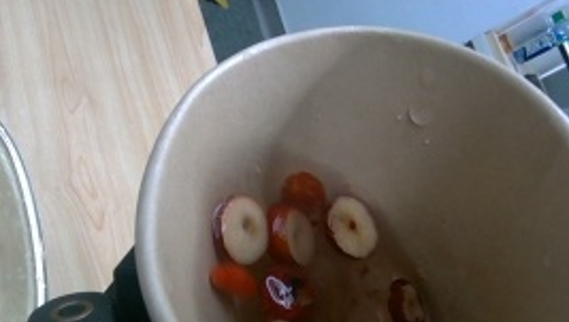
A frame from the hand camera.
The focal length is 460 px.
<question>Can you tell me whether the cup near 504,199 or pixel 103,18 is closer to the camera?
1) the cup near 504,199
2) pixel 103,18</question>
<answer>1</answer>
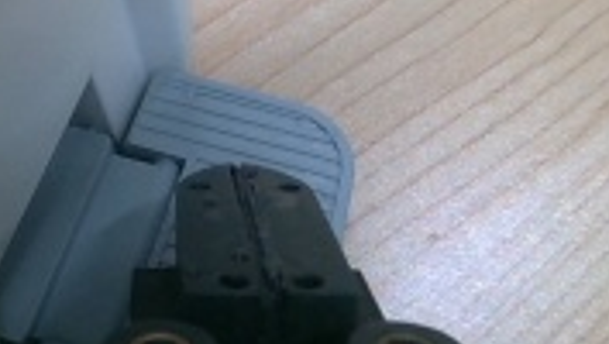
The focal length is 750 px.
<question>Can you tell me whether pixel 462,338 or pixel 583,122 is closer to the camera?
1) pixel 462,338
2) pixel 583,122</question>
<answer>1</answer>
